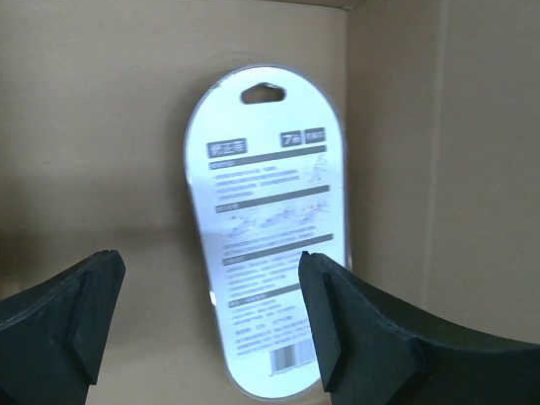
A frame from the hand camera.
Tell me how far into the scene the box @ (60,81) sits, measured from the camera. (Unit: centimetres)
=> 16.9 cm
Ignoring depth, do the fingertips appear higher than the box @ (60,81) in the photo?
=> no
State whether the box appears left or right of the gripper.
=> left
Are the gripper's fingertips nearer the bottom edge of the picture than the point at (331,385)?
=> no
